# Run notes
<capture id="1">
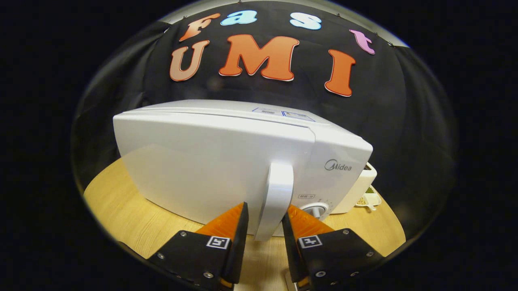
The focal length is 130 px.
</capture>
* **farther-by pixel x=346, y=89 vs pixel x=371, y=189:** 11.9 cm
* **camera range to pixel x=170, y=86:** 56.5 cm
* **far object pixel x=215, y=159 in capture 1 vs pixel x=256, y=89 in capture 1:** Pixel x=256, y=89 in capture 1
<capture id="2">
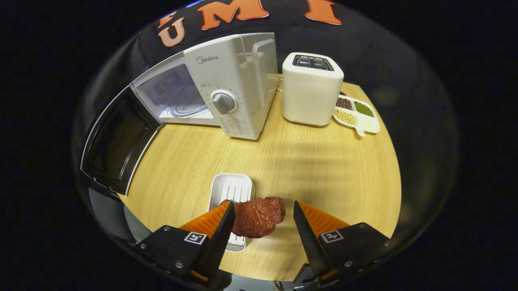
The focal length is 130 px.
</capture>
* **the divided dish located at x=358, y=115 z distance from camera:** 31.0 cm
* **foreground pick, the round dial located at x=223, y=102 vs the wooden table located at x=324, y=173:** The round dial
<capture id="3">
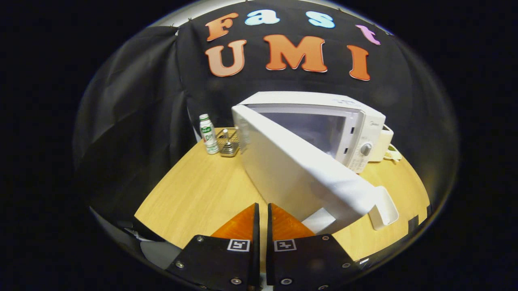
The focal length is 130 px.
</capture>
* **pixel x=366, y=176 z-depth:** 35.4 cm
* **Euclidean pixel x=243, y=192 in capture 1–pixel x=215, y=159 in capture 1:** 5.1 cm
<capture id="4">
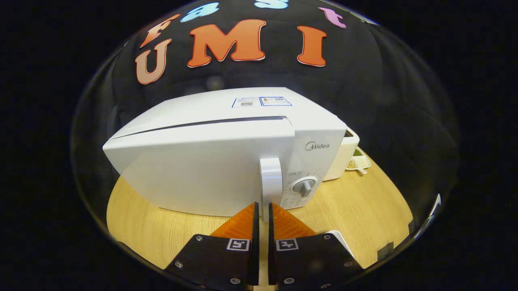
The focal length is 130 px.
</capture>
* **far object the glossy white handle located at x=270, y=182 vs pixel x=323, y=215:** Pixel x=323, y=215
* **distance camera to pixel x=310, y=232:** 8.0 cm
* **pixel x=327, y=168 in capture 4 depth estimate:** 17.0 cm
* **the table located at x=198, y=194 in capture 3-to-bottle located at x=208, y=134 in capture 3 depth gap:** 15.0 cm
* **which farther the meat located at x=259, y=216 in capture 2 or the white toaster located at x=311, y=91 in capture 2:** The white toaster
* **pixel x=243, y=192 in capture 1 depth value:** 13.3 cm
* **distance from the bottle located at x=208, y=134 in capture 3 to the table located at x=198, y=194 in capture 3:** 27.9 cm
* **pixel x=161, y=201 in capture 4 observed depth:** 19.8 cm
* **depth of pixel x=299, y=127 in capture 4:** 12.3 cm
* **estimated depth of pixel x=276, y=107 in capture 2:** 35.4 cm
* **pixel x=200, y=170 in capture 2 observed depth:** 28.1 cm
